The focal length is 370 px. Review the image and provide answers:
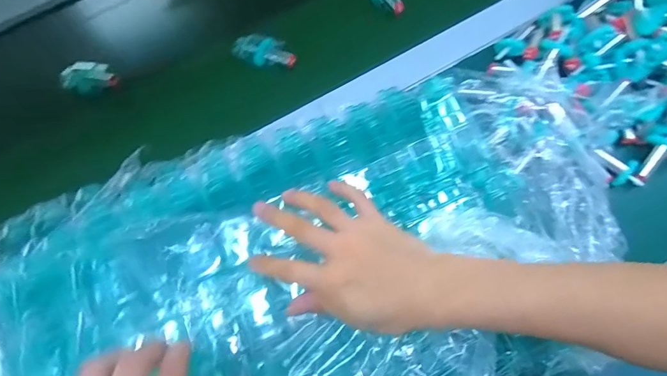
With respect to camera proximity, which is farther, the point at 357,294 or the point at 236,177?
the point at 236,177

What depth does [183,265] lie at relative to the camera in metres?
0.351

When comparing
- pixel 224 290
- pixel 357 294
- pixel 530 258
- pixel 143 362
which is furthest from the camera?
pixel 224 290

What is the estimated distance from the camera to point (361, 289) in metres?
0.284

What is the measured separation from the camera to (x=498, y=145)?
0.363 meters

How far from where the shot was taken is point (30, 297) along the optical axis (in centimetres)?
33.8

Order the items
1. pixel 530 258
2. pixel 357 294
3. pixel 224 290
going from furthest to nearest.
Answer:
pixel 224 290 > pixel 530 258 > pixel 357 294

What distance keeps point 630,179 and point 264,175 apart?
1.233 ft

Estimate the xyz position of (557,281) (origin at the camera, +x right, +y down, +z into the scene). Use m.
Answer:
(0.176, 0.073, 0.277)

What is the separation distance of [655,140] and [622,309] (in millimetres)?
211

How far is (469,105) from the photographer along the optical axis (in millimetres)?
381

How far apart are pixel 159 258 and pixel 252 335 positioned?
4.43 inches

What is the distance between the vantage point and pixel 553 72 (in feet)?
1.303

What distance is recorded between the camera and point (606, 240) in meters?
0.344

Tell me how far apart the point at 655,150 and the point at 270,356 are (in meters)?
0.428

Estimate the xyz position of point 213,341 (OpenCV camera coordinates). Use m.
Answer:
(-0.108, 0.141, 0.332)

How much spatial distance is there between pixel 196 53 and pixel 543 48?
0.888 meters

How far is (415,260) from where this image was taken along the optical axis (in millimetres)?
297

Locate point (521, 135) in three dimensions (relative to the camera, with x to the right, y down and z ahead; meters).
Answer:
(0.192, -0.053, 0.369)

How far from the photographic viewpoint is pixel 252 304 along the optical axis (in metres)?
0.338

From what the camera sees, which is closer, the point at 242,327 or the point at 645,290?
the point at 645,290

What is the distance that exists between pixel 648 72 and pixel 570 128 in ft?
0.360

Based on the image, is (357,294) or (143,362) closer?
(143,362)
